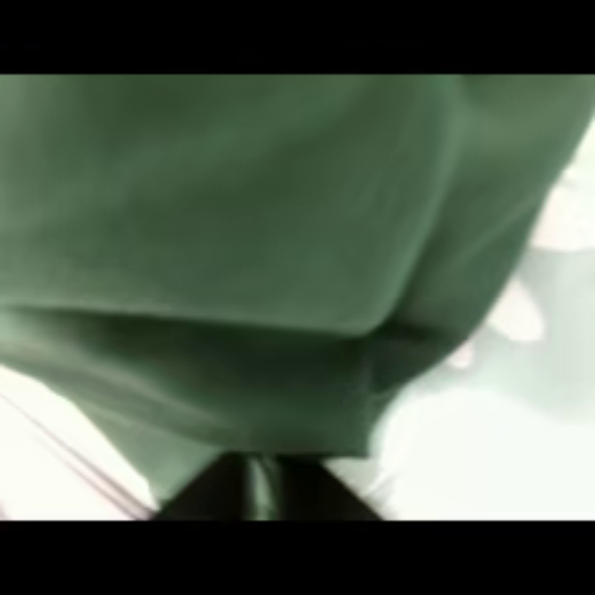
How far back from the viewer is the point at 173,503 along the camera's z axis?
13.8cm

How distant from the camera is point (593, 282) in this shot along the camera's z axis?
0.415 ft

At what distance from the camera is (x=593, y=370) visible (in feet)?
0.44

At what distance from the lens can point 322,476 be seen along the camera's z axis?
6.10 inches
